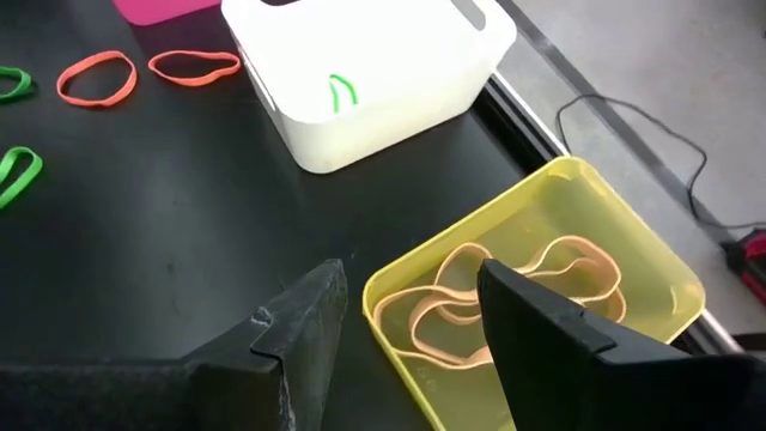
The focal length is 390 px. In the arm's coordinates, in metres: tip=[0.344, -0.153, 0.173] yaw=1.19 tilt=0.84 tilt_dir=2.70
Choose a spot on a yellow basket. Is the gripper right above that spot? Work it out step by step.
Yellow basket: pixel (565, 202)
Spot straight below the gripper: (383, 351)
Gap right in the picture ≈ 0.136 m
Gap up in the picture ≈ 0.105 m
Picture right, in the arm's axes = (cos(yaw), sin(yaw)) = (cos(1.19), sin(1.19)) = (0.372, 0.928)
Picture up, in the arm's axes = (-sin(yaw), cos(yaw)) = (-0.928, 0.372)
Move = gap right × picture right + gap up × picture up = 0.136 × (0.372, 0.928) + 0.105 × (-0.928, 0.372) = (-0.047, 0.165) m
Target = tip + move = (0.344, -0.153) + (-0.047, 0.165) = (0.297, 0.012) m
Distance to move = √((-0.047)² + 0.165²) = 0.172 m
Lined up (within 0.02 m)? 0.172 ≥ 0.02, so no
